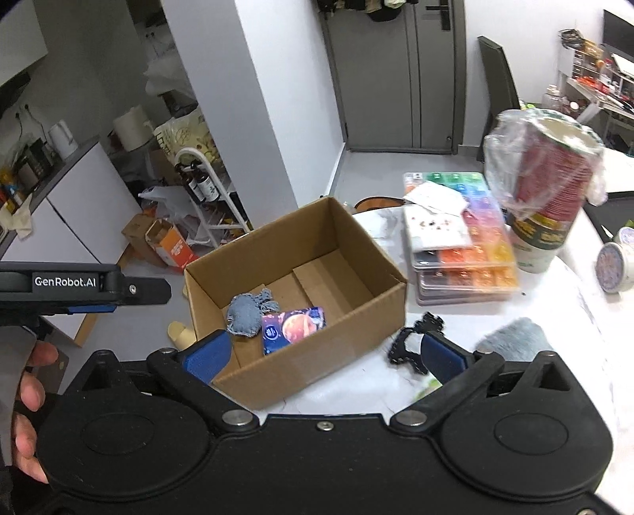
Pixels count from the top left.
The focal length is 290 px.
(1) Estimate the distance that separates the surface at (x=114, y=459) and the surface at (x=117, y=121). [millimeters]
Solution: 2017 millimeters
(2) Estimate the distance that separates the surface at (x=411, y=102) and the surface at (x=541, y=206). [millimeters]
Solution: 1606 millimeters
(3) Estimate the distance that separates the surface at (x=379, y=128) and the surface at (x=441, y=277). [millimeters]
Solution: 1688 millimeters
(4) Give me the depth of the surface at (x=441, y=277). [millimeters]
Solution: 324 millimeters
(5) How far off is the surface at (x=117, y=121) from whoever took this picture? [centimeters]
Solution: 134.2 centimeters
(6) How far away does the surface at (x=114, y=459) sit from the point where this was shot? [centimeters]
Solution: 3.5 centimeters
